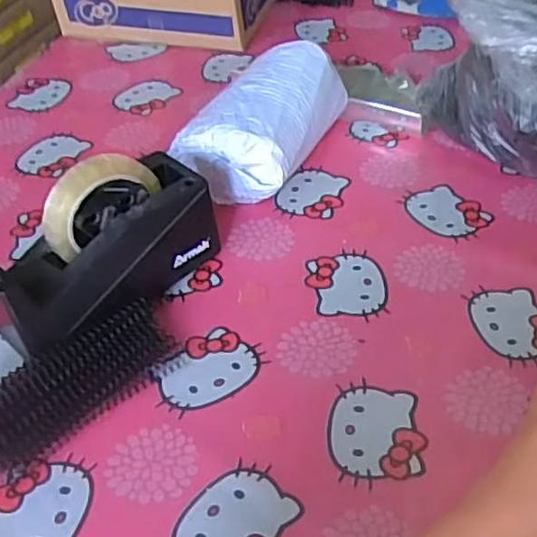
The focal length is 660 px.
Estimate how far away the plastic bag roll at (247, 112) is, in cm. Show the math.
Opposite edges: (330, 59), (207, 183)
Physical size ≈ 19.0 cm
Size in pixels = √((330 − 207)² + (183 − 59)²) = 175 px
Distance = focal length × physical size ÷ size in pixels = 660 × 19.0 ÷ 175 = 71.7 cm
